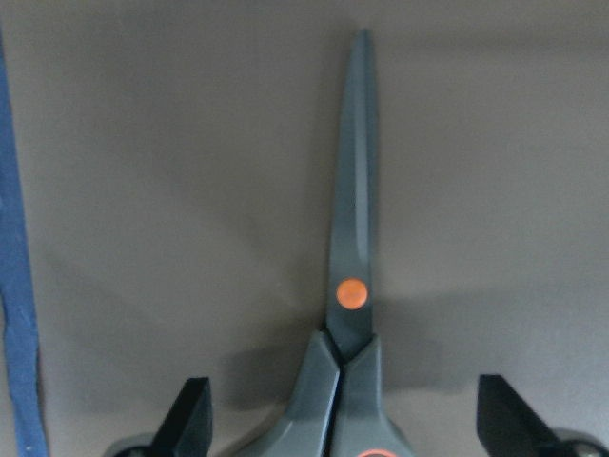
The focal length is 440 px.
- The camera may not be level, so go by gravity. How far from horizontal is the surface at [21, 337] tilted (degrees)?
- About 1 degree.
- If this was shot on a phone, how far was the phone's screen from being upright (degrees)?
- About 79 degrees.
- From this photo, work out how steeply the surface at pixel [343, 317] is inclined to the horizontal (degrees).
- About 6 degrees.
